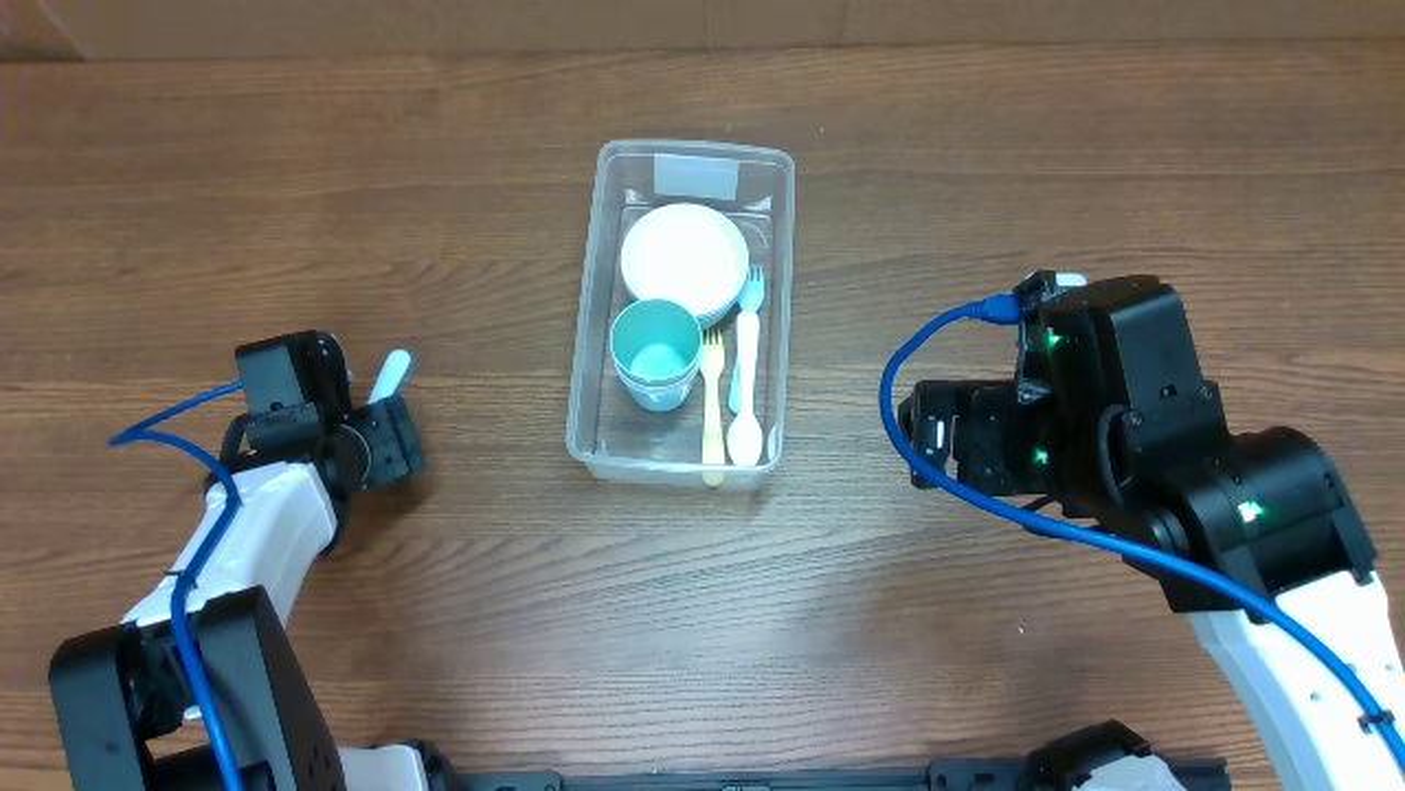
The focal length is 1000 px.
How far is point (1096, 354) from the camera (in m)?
0.481
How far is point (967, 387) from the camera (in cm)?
58.8
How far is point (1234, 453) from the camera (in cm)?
43.5
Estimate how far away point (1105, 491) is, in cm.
46.8
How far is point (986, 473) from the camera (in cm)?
59.0
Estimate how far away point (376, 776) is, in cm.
61.3
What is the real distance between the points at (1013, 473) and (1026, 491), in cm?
2.0
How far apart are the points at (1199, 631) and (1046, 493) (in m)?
0.128
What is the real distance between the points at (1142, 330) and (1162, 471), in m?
0.066
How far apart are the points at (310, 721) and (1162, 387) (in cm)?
42.7
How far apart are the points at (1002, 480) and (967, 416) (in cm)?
4.6
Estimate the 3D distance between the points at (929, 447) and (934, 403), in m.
0.027
